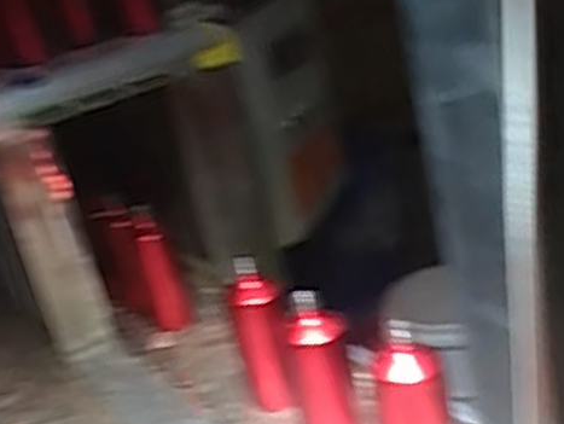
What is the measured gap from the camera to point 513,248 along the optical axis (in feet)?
1.226

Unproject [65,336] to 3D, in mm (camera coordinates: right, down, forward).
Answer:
(-322, 186, 1341)

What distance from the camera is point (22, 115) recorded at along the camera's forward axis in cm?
122.4

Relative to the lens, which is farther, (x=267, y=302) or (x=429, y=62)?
(x=267, y=302)

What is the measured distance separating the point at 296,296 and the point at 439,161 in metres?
0.575

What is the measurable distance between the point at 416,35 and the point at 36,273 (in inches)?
39.70

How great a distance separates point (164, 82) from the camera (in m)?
1.315

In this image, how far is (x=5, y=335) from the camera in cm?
145.2

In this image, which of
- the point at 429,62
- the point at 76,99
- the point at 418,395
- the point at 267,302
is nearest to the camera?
the point at 429,62

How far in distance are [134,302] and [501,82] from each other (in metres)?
1.169

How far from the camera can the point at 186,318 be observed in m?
1.387

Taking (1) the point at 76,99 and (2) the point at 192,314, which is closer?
(1) the point at 76,99

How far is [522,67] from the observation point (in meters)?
0.339

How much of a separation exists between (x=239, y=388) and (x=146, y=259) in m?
0.239

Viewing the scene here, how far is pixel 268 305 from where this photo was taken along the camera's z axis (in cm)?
106.6

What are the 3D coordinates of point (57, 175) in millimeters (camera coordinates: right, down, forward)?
(-383, -61, 1544)

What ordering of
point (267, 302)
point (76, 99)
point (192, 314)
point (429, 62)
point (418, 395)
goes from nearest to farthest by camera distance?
1. point (429, 62)
2. point (418, 395)
3. point (267, 302)
4. point (76, 99)
5. point (192, 314)

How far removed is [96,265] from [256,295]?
450 mm

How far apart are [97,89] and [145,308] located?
1.296ft

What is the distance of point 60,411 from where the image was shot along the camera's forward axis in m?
1.228

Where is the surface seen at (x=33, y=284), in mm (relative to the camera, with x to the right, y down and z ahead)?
(-358, 105, 1301)

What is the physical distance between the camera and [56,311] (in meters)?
1.325

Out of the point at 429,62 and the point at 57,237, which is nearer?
the point at 429,62
